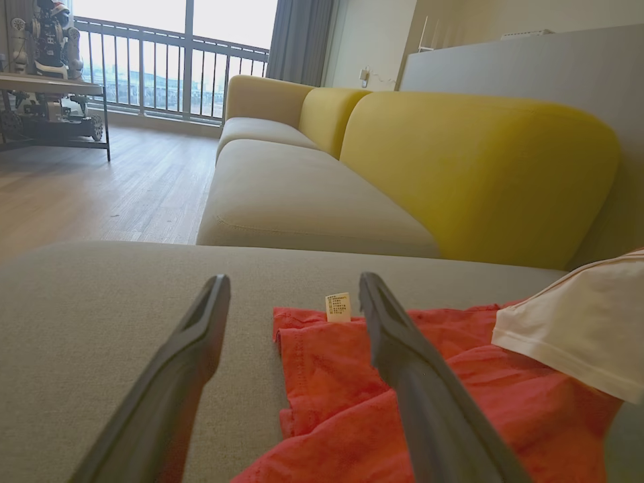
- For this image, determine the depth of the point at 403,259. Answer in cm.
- The point at 403,259 sits about 56.6 cm away.
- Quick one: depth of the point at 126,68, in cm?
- About 337.5 cm.
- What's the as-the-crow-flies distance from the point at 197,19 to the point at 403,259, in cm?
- Approximately 393.0 cm.
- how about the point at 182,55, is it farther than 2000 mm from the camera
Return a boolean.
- true
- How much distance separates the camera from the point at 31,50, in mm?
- Maybe 2077 mm.
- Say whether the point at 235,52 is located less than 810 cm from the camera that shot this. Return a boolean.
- true
